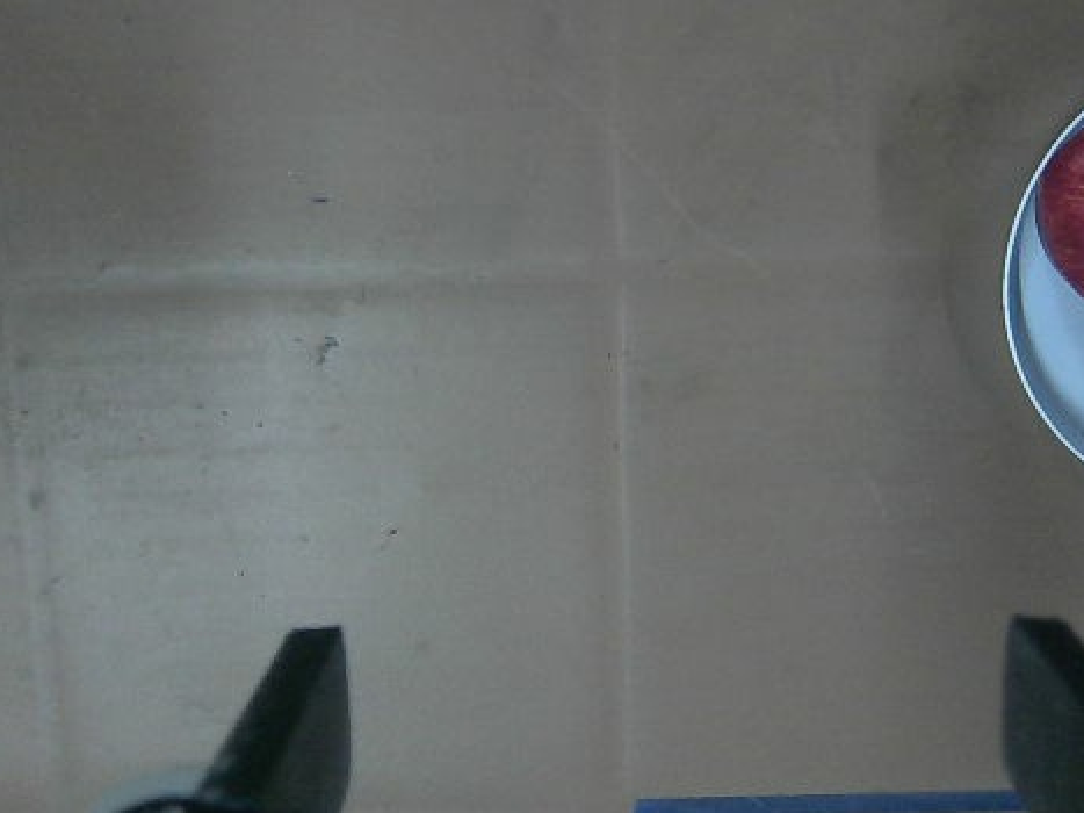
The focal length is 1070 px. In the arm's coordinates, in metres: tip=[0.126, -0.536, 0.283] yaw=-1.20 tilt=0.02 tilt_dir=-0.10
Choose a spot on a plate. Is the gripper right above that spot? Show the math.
Plate: at (1050, 354)
Spot straight below the gripper: (616, 353)
Offset right in the picture ≈ 0.174 m
Offset up in the picture ≈ -0.003 m
Picture right, in the arm's axes = (cos(yaw), sin(yaw)) = (cos(-1.20), sin(-1.20)) = (0.362, -0.932)
Picture up, in the arm's axes = (-sin(yaw), cos(yaw)) = (0.932, 0.362)
Move = offset right * picture right + offset up * picture up = 0.174 * (0.362, -0.932) + (-0.003) * (0.932, 0.362) = (0.060, -0.163) m
Target = tip + move = (0.126, -0.536) + (0.060, -0.163) = (0.186, -0.699) m
Distance to move = sqrt(0.060^2 + (-0.163)^2) = 0.174 m
Lined up (within 0.02 m)? 0.174 >= 0.02, so no
